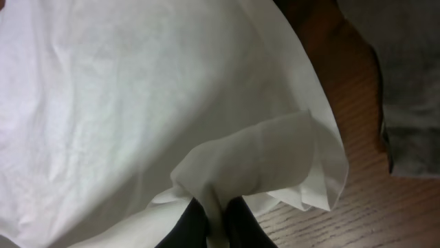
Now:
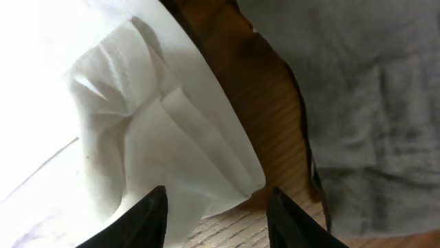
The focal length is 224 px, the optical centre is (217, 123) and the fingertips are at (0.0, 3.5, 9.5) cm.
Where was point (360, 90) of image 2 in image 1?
[435, 71]
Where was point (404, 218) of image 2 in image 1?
out of view
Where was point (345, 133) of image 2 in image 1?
[416, 102]
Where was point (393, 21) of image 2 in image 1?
out of view
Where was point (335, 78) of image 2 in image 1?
[414, 60]
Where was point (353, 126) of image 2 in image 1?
[424, 97]
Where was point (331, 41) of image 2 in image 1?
[416, 34]
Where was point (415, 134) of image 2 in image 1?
out of view
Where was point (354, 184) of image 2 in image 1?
[418, 140]
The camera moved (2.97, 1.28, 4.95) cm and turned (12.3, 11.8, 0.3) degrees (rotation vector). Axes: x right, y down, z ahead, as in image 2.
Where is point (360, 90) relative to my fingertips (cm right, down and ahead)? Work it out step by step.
Match in image 1: (435, 71)
Lens distortion: small
Corrected for the turn = (435, 71) rotated by (-12.3, -11.8, -0.3) degrees = (356, 123)
Parallax in y = 123 − 90 = 33 px
Pixels from centre = 123 − 123 = 0 px
Depth = (focal length × move down − pixels from centre × move ahead) / parallax = (224 × 1.28 − 0 × 4.95) / 33 = (286.72 − 0) / 33 = 286.72 / 33 = 8.7 cm
Right of the camera = (x − centre x) × depth / focal length = (360 − 217) × 8.7 / 224 = 5.6 cm
Down from the camera = (y − centre y) × depth / focal length = (90 − 123) × 8.7 / 224 = -1.3 cm
From the fingertips = (right, down, depth) − fingertips = (5.6, -1.3, 8.7) − (0.0, 3.5, 9.5) = (5.6, -4.8, -0.8) cm
Between the fingers? no
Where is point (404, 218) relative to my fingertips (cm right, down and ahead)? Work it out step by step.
Match in image 1: out of view, so can't triangulate
Depth by eye ≈ 8.8 cm
Right of the camera = (x − centre x) × depth / focal length = (404 − 217) × 8.8 / 224 = 7.3 cm
Down from the camera = (y − centre y) × depth / focal length = (218 − 123) × 8.8 / 224 = 3.7 cm
From the fingertips = (right, down, depth) − fingertips = (7.3, 3.7, 8.8) − (0.0, 3.5, 9.5) = (7.3, 0.2, -0.7) cm
Between the fingers? no
